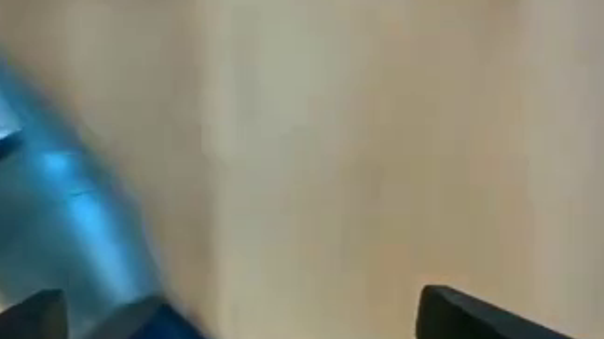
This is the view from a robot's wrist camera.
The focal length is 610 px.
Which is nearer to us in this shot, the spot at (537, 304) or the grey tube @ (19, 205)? The grey tube @ (19, 205)
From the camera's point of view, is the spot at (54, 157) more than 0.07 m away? Yes
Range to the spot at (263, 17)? About 0.182 m
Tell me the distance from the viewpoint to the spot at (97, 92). About 0.181 m
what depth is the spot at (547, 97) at About 0.180 m
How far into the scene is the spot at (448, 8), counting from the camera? About 0.181 m
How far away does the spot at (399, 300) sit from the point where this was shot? About 0.177 m
